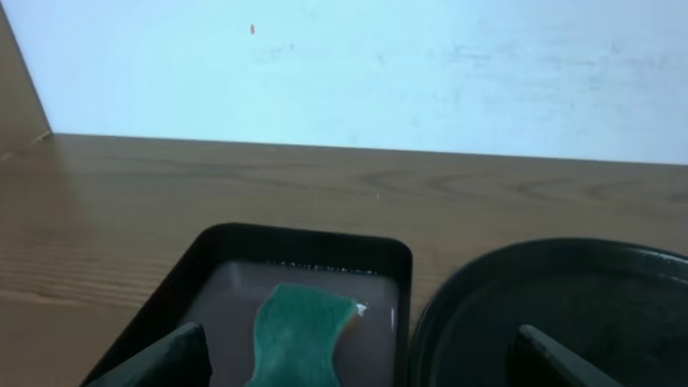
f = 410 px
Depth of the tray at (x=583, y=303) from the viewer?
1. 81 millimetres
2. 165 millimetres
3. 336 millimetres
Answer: 3
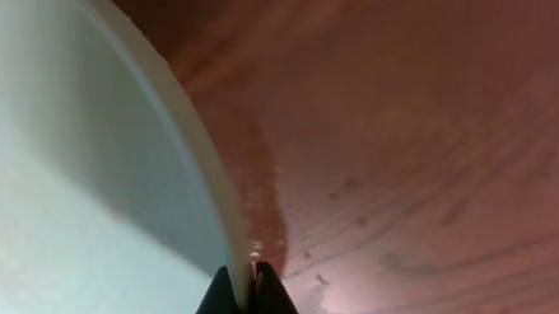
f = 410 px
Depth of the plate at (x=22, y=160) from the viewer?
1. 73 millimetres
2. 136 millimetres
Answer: 2
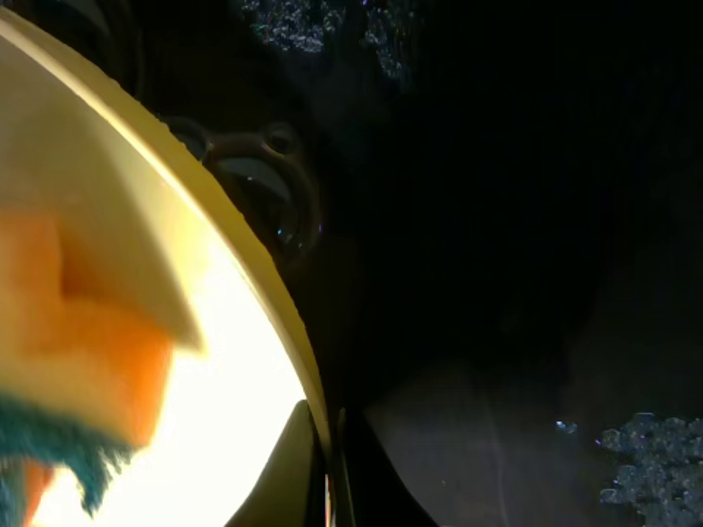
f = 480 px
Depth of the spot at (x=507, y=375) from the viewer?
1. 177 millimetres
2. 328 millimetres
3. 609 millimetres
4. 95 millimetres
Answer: 4
